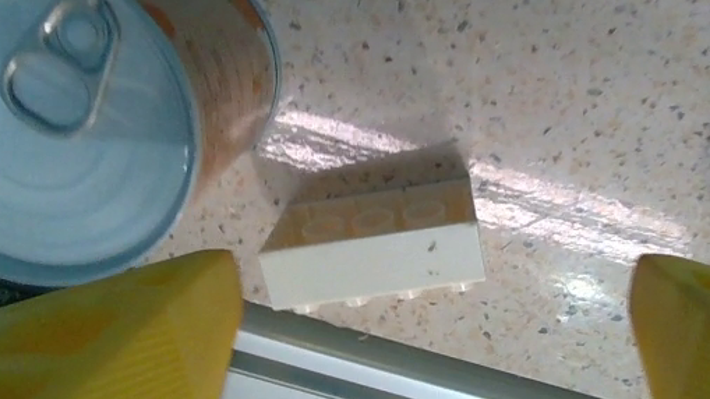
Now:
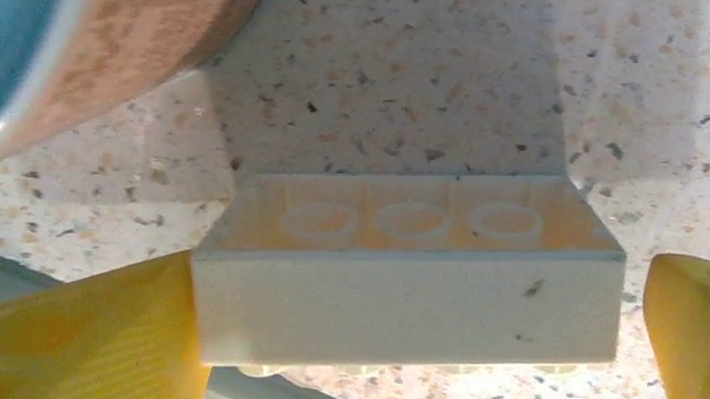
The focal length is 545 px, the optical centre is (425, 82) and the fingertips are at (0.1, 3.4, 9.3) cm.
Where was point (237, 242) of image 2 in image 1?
[279, 244]
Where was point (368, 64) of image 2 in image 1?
[339, 135]
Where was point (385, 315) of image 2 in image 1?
[359, 271]
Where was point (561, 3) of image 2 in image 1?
[441, 79]
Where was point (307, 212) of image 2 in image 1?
[317, 223]
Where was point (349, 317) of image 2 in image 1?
[341, 275]
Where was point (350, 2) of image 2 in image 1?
[322, 101]
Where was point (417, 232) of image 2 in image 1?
[376, 224]
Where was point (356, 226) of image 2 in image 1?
[342, 227]
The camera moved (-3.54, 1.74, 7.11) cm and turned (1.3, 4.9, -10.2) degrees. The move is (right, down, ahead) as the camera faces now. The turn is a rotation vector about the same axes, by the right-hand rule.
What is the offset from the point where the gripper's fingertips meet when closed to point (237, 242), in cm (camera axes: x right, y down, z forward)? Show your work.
Same point in image 1: (279, 244)
Lens distortion: small
Corrected for the turn = (279, 244) rotated by (-1.3, -4.9, 10.2) degrees = (198, 229)
Parallax in x = 198 - 237 = -39 px
Pixels from centre = 198 - 425 = -227 px
Depth = (focal length * move right - pixels from centre * move ahead) / parallax = (545 * (-3.54) - (-227) * 7.11) / (-39) = (-1929.3 - (-1613.97)) / (-39) = -315.33 / (-39) = 8.1 cm
Right of the camera = (x - centre x) * depth / focal length = (237 - 425) * 8.1 / 545 = -2.8 cm
Down from the camera = (y - centre y) * depth / focal length = (242 - 82) * 8.1 / 545 = 2.4 cm
From the fingertips = (right, down, depth) - fingertips = (-2.8, 2.4, 8.1) - (0.1, 3.4, 9.3) = (-2.9, -1.0, -1.2) cm
Between the fingers? maybe
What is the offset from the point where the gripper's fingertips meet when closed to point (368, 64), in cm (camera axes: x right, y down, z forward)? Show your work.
Same point in image 1: (339, 135)
Lens distortion: small
Corrected for the turn = (339, 135) rotated by (-1.3, -4.9, 10.2) degrees = (281, 128)
Parallax in x = 281 - 368 = -87 px
Pixels from centre = 281 - 425 = -144 px
Depth = (focal length * move right - pixels from centre * move ahead) / parallax = (545 * (-3.54) - (-144) * 7.11) / (-87) = (-1929.3 - (-1023.84)) / (-87) = -905.46 / (-87) = 10.4 cm
Right of the camera = (x - centre x) * depth / focal length = (368 - 425) * 10.4 / 545 = -1.1 cm
Down from the camera = (y - centre y) * depth / focal length = (64 - 82) * 10.4 / 545 = -0.3 cm
From the fingertips = (right, down, depth) - fingertips = (-1.1, -0.3, 10.4) - (0.1, 3.4, 9.3) = (-1.2, -3.7, 1.1) cm
Between the fingers? no
